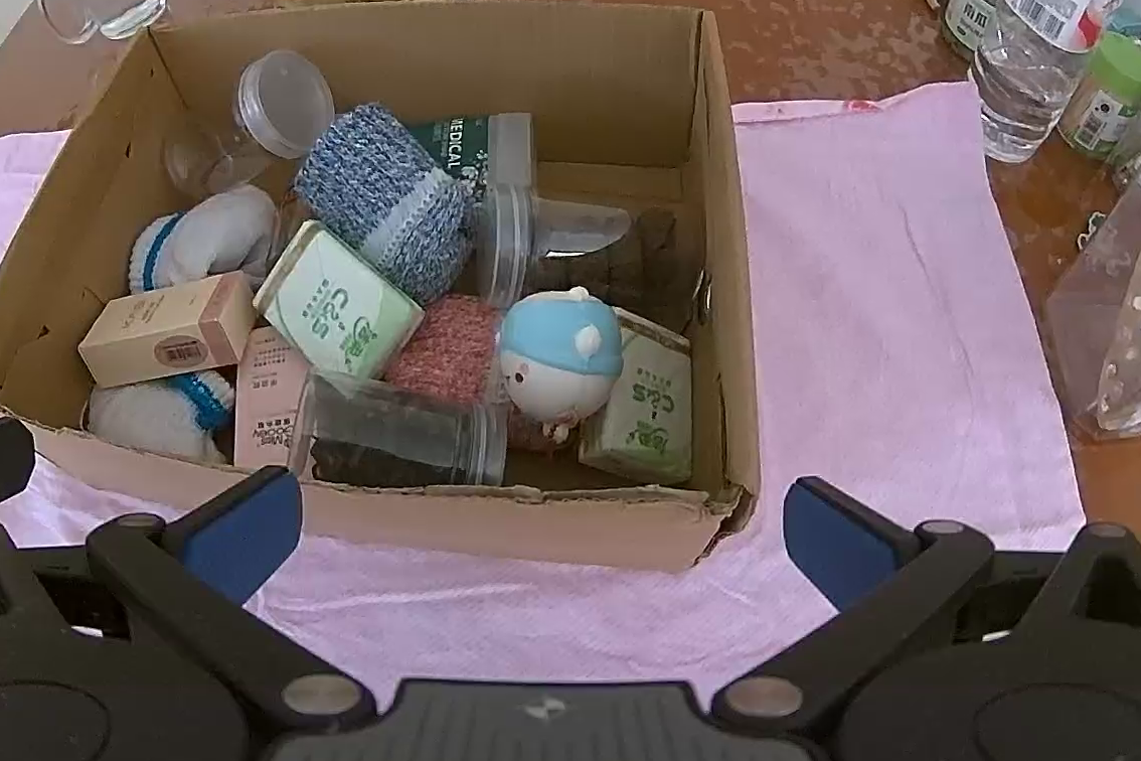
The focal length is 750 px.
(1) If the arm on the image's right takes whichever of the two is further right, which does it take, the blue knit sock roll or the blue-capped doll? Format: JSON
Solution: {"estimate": "the blue-capped doll"}
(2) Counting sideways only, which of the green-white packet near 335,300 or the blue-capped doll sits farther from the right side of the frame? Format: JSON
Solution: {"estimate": "the green-white packet"}
